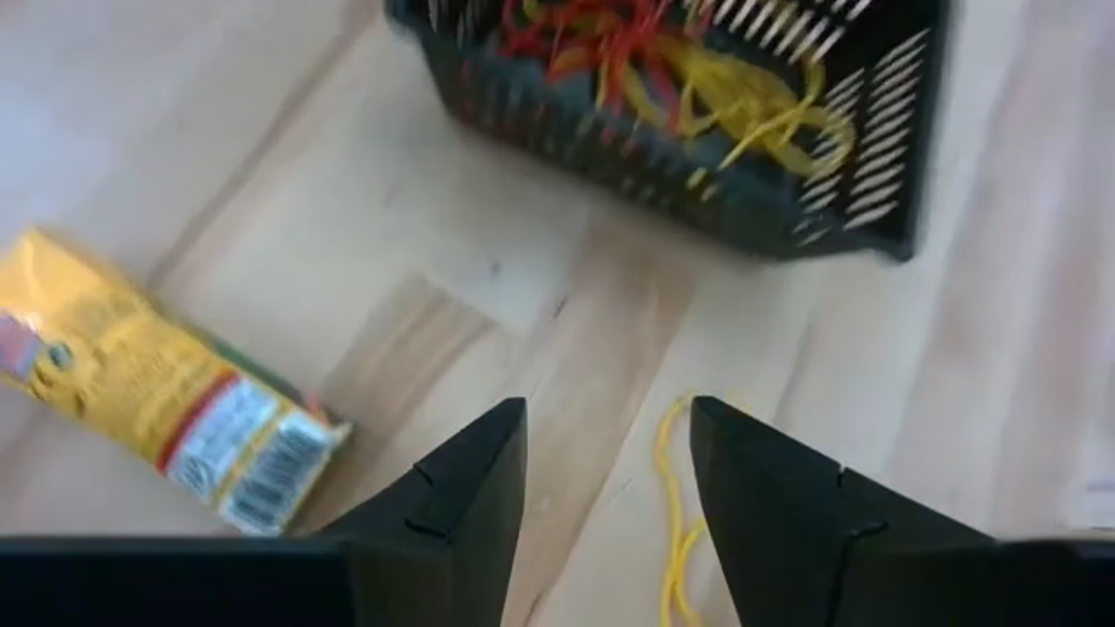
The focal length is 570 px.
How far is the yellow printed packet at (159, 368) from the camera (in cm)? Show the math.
True size ≈ 3.0 cm
Endpoints: (113, 438), (187, 327)
Apparent size = √((187 - 113)² + (438 - 327)²) = 133 px
Depth = focal length · true size / apparent size = 570 · 3.0 / 133 = 12.9 cm
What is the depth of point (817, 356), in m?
0.204
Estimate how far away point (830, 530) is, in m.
0.062
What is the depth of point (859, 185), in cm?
18.3
